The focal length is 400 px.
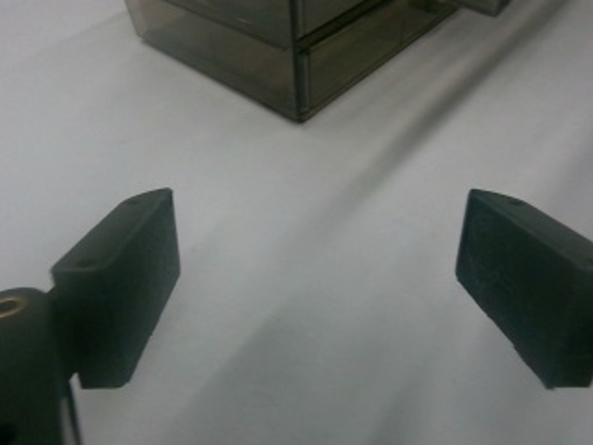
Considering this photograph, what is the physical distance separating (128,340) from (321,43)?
0.134 m

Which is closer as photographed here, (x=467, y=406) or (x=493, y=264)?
(x=493, y=264)

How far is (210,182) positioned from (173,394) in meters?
0.082

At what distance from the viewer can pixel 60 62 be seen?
0.761 ft

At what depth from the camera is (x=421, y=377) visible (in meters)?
0.110

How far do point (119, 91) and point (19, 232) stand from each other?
0.310ft

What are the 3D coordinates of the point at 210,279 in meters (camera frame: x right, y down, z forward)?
(-0.029, 0.019, 0.133)

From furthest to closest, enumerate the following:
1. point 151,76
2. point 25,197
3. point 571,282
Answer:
1. point 151,76
2. point 25,197
3. point 571,282

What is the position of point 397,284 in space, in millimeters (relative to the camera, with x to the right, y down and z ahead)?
(32, 20, 128)

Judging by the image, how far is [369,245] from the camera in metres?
0.138

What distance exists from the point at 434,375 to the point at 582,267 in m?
0.058

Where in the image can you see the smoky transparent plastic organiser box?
(297,56)

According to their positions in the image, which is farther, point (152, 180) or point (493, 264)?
point (152, 180)

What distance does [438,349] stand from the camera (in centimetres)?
11.4

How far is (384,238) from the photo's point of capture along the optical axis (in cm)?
14.0

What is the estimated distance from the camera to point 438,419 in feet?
0.337

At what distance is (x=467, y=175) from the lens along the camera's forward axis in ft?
0.515

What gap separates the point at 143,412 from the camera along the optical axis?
10.7 centimetres
